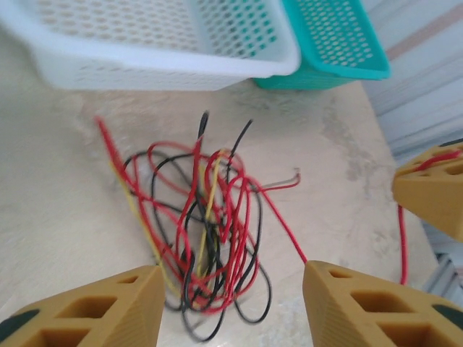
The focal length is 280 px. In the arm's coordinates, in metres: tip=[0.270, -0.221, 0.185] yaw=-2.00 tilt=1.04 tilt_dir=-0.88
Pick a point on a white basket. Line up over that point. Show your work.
White basket: pixel (145, 58)
Spot straight below the gripper: (101, 288)
Gap right in the picture ≈ -0.024 m, after correcting for the viewing angle (in raw pixels, the point is right of the landing spot)
Gap up in the picture ≈ 0.135 m
Picture right, in the arm's axes = (cos(yaw), sin(yaw)) = (cos(-2.00), sin(-2.00)) = (-0.416, -0.909)
Picture up, in the arm's axes = (-sin(yaw), cos(yaw)) = (0.909, -0.416)
Move = gap right × picture right + gap up × picture up = -0.024 × (-0.416, -0.909) + 0.135 × (0.909, -0.416) = (0.133, -0.034) m
Goal = tip + move = (0.270, -0.221) + (0.133, -0.034) = (0.403, -0.255) m
Length of the move = √(0.133² + (-0.034)²) = 0.137 m
Lined up to begin with (within 0.02 m)? 0.137 ≥ 0.02, so no
